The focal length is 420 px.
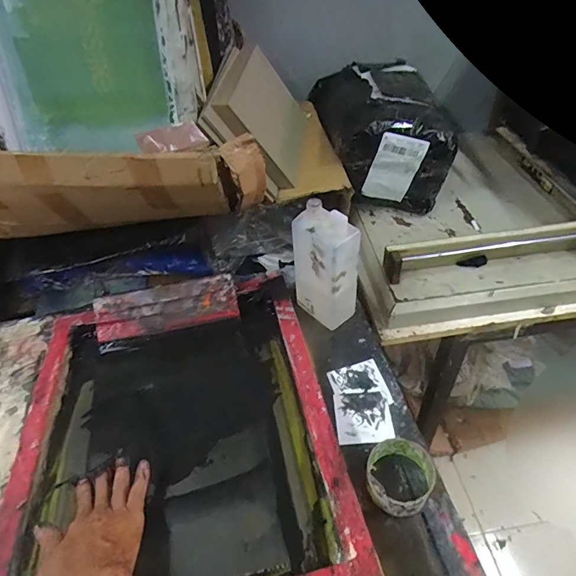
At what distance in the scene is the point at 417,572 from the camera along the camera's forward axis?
1.582ft

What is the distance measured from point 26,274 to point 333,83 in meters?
0.884

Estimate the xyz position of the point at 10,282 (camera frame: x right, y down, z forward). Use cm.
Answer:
(-64.5, -1.2, 97.8)

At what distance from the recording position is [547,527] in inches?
46.19

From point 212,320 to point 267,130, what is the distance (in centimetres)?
42.4

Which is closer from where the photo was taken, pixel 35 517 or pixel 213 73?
pixel 35 517

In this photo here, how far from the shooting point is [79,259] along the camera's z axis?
0.964 m

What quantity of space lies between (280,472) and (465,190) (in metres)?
0.793

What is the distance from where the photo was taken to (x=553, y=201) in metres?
0.942

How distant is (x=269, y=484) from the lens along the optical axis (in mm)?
522

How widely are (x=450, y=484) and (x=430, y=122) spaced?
1053mm

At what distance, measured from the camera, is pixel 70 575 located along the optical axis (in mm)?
399

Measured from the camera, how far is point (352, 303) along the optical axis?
719 mm

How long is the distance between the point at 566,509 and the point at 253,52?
1437mm

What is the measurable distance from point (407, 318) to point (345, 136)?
39.2cm

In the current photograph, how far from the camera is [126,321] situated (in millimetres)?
711

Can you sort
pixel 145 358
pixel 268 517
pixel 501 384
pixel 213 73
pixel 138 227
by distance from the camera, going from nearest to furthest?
pixel 268 517 → pixel 145 358 → pixel 213 73 → pixel 138 227 → pixel 501 384

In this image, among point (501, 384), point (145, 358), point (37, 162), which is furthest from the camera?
point (501, 384)

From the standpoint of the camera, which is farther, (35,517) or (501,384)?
(501,384)

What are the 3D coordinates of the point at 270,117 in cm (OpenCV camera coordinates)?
(-3.8, -36.7, 90.8)

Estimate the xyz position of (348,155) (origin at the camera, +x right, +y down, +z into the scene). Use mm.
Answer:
(126, -275, 876)

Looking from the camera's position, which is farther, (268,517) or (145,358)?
(145,358)

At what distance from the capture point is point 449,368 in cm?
89.3
